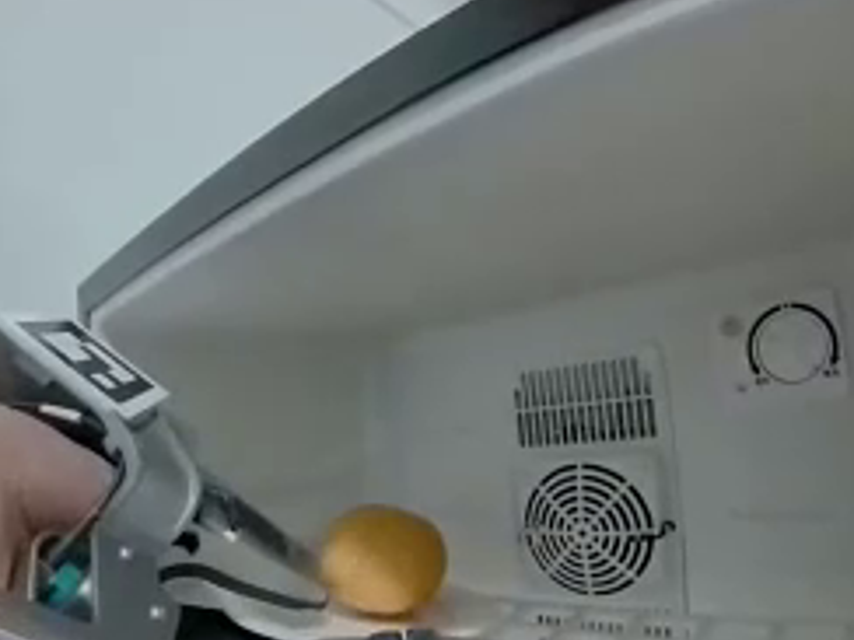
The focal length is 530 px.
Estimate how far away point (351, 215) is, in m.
0.155
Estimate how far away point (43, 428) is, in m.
0.148
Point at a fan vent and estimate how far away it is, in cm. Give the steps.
Location: (589, 522)
Endpoints: (540, 480), (639, 579)
Size in pixels = √((639 − 540)² + (579 − 480)²) = 140 px
Real size ≈ 7.9 cm
Distance from the camera = focal length × real size / size in pixels = 530 × 7.9 / 140 = 29.9 cm
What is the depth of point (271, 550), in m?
0.209
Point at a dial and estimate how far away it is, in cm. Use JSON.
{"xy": [796, 347], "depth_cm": 22.4}
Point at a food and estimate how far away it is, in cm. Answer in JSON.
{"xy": [383, 564], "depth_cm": 24.8}
